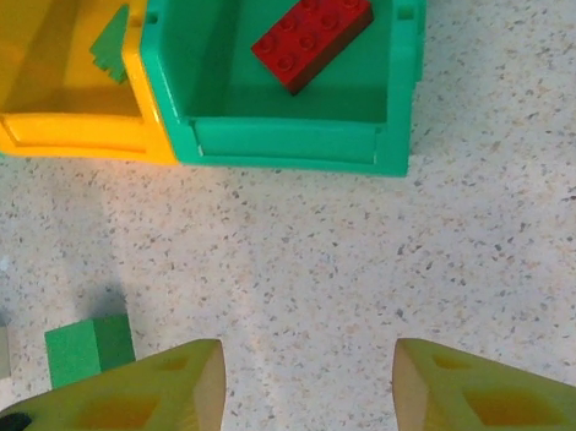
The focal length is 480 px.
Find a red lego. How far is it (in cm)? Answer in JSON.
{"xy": [311, 29], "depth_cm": 26.0}
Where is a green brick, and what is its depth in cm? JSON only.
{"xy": [88, 349], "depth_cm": 25.1}
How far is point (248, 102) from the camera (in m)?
0.282
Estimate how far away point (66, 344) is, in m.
0.255
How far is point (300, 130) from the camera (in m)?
0.227
